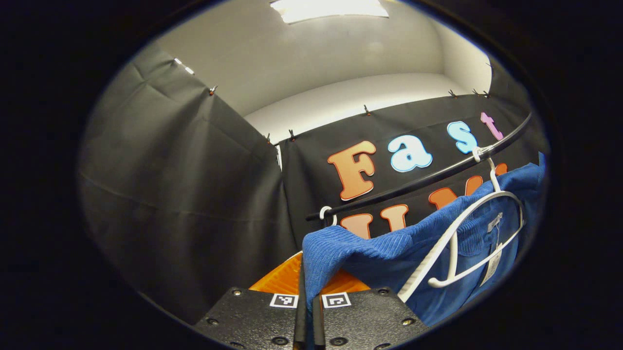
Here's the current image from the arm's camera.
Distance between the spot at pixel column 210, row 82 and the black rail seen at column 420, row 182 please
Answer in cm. 190.3 cm
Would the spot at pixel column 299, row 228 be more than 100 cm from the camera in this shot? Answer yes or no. no
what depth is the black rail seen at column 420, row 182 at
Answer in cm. 20.6 cm
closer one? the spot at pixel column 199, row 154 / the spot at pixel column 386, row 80 the spot at pixel column 199, row 154
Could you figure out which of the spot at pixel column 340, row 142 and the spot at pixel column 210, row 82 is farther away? the spot at pixel column 210, row 82
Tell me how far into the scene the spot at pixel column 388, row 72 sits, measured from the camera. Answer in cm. 141.9 cm
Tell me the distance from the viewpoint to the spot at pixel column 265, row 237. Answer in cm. 56.3 cm
